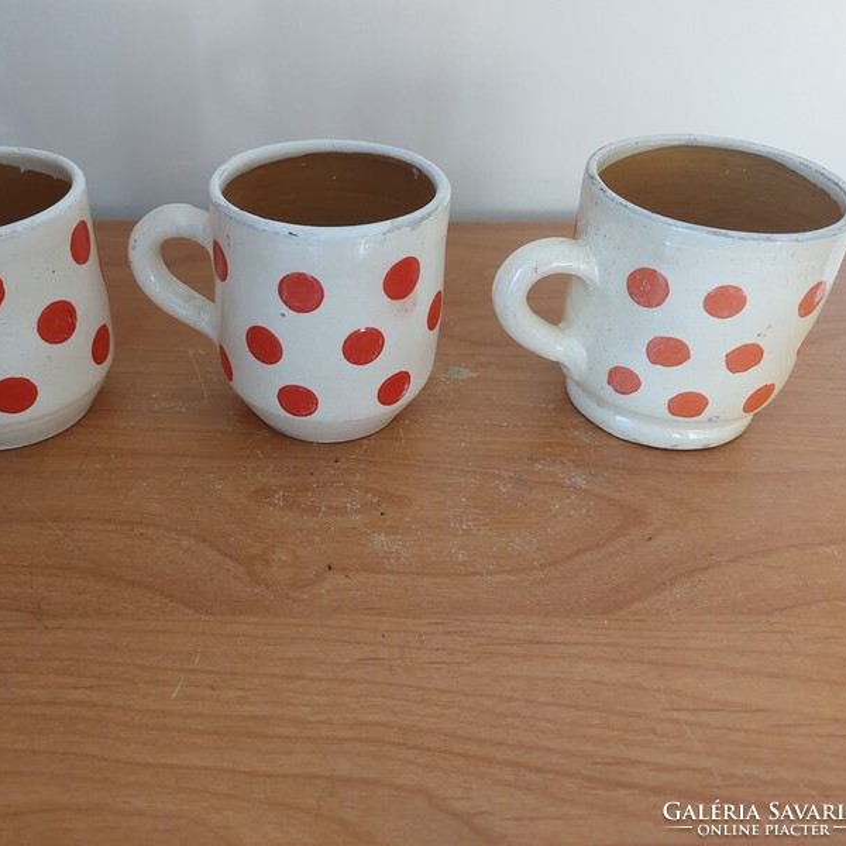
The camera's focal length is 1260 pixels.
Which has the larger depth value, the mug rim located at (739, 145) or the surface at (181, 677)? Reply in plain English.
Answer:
It would be the mug rim located at (739, 145).
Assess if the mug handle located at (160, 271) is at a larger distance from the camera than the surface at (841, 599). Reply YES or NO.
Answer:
YES.
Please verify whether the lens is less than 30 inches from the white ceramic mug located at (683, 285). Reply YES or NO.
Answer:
YES.
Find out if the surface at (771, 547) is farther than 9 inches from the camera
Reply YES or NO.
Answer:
YES.
